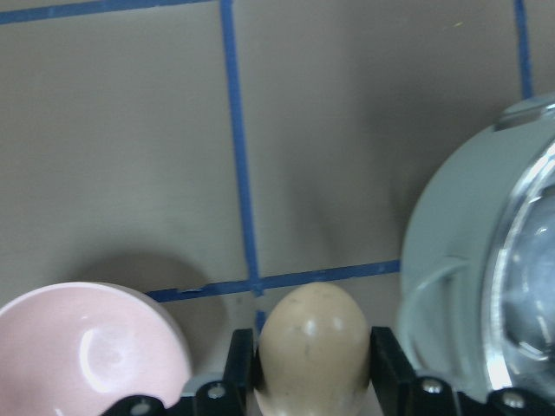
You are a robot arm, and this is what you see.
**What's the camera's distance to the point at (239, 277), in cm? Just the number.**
34

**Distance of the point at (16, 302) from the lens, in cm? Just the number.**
28

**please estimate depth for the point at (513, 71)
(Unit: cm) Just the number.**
35

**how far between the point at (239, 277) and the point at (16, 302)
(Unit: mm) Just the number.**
161

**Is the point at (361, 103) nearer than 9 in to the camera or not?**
no

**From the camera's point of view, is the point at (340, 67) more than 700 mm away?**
no

